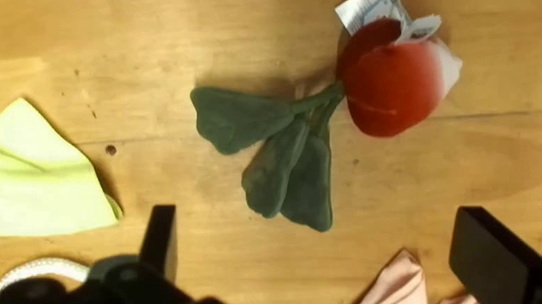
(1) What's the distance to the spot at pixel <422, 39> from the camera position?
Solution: 33.7 cm
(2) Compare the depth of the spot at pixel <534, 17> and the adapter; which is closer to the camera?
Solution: There isn't an adapter in this view.
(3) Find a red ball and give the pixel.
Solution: <392, 86>
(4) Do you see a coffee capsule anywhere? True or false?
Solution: false
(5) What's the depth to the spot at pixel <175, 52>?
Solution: 40.0 cm
